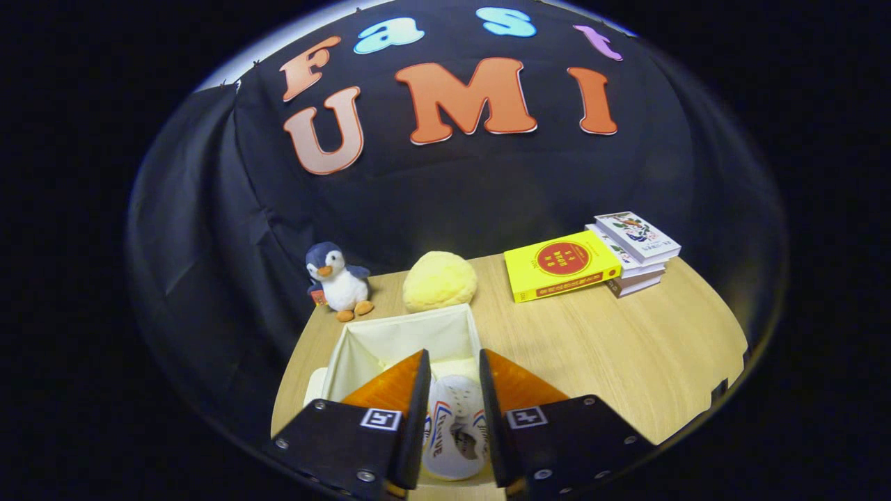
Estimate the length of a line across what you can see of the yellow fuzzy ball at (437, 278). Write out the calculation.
True span ≈ 15.7 cm
Opposite edges: (403, 285), (474, 272)
Apparent span = √((474 - 403)² + (285 - 272)²) = 72 px
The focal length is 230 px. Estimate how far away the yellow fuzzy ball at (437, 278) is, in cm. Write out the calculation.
Depth = focal length · true span / apparent span = 230 · 15.7 / 72 = 50.2 cm
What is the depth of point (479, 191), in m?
0.653
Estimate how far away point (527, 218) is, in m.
0.686
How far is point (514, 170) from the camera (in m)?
0.605
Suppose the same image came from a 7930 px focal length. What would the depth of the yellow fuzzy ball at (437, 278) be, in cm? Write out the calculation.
Depth = focal length · true span / apparent span = 7930 · 15.7 / 72 = 1729.2 cm
